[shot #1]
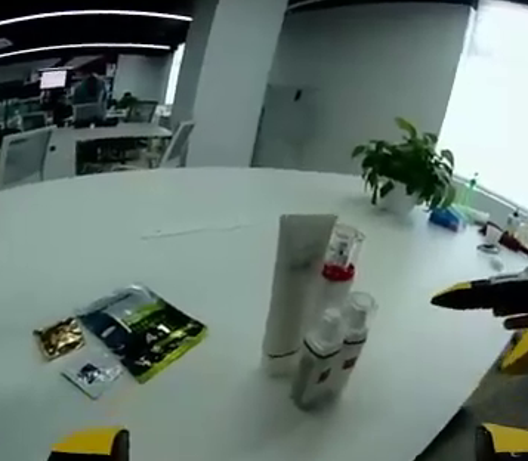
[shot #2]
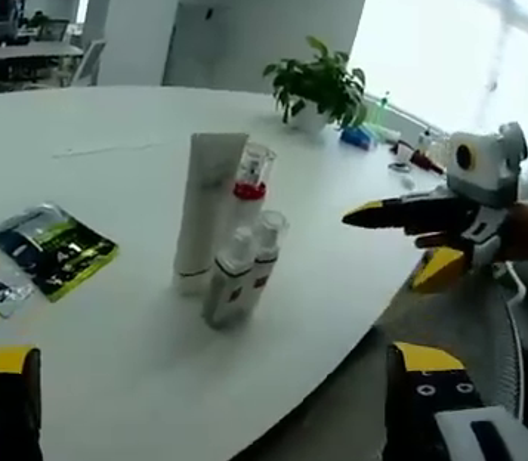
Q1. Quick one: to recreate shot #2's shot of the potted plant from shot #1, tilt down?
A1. yes

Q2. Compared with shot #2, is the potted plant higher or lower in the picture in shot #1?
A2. lower

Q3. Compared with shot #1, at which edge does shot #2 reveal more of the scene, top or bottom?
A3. bottom

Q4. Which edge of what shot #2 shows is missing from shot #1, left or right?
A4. right

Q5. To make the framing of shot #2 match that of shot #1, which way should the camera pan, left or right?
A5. left

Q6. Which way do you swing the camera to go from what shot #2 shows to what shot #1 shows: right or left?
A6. left

